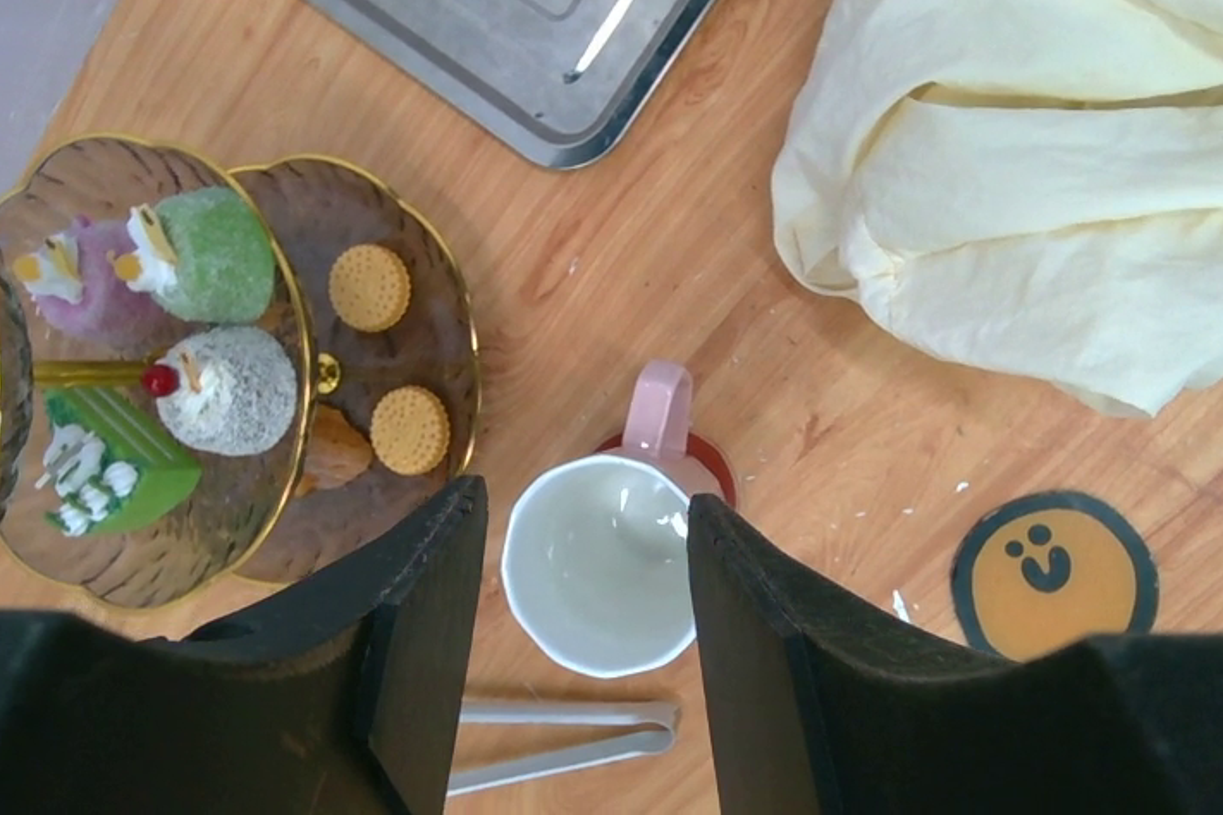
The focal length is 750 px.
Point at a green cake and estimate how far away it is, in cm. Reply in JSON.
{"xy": [122, 471], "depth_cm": 29.5}
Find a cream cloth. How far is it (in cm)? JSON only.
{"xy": [1039, 171], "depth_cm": 24.5}
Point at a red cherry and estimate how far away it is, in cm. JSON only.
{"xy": [159, 380], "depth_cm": 28.5}
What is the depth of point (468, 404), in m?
0.395
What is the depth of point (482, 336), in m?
0.409
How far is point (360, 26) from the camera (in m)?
0.417
